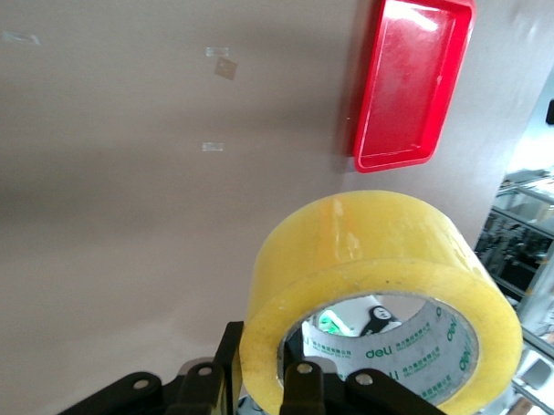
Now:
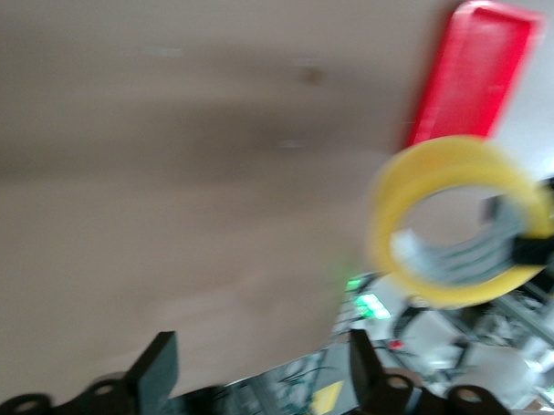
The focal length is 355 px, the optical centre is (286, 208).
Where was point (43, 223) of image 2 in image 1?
out of view
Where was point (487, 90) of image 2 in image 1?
[430, 81]
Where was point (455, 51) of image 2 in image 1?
[389, 38]
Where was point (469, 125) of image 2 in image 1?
[416, 119]
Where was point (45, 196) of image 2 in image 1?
out of view
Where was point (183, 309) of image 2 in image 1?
[105, 347]
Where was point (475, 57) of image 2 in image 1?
[411, 45]
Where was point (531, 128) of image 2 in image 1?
[482, 120]
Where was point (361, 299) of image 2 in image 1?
[323, 315]
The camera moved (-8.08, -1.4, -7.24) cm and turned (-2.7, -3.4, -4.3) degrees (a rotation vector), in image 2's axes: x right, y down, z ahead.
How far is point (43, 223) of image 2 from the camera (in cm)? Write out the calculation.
Match in image 1: out of view, so can't triangulate
Depth by eye ≈ 46.3 cm
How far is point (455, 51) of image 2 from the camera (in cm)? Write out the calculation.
Match in image 1: (389, 38)
Lens distortion: small
Corrected for the turn = (389, 38) rotated by (2.7, 3.4, 4.3) degrees = (429, 23)
Parallax in y = 23 - 51 = -28 px
Pixels from centre = 23 - 208 = -185 px
Depth = (focal length · move down - pixels from centre · move ahead) / parallax = (355 · (-1.4) - (-185) · (-7.24)) / (-28) = (-497 - 1339.4) / (-28) = -1836.4 / (-28) = 65.6 cm
